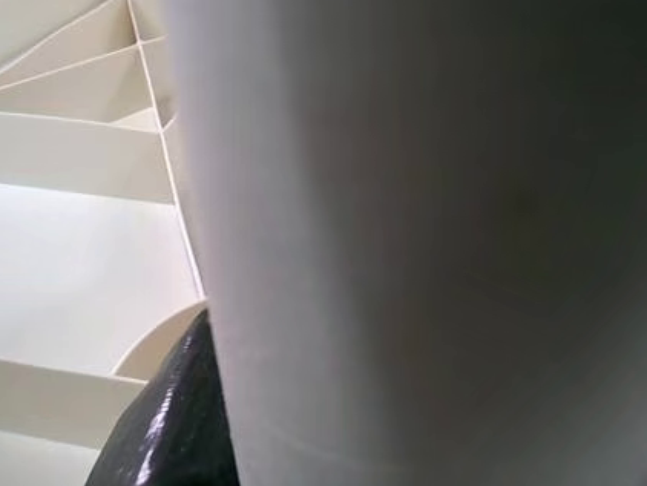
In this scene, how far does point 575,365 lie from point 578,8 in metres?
0.029

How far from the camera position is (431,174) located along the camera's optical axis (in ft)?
0.156

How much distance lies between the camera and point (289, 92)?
50 millimetres

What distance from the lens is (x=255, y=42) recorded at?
5.0 cm

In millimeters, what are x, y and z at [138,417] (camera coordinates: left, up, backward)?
(18, -17, -63)

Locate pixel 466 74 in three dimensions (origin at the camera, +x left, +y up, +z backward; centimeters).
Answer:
(-1.0, 1.2, -4.4)

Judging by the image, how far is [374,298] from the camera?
2.15 inches

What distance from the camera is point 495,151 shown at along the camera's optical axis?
0.045 meters

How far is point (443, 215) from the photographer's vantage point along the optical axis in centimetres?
4.9

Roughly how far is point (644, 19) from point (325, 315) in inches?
1.35

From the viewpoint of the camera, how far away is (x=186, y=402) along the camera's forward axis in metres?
0.064

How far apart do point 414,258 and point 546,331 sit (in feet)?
0.042

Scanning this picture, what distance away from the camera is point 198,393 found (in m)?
0.065

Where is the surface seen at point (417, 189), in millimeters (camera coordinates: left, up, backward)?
(-7, 4, -49)

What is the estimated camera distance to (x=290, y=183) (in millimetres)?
53
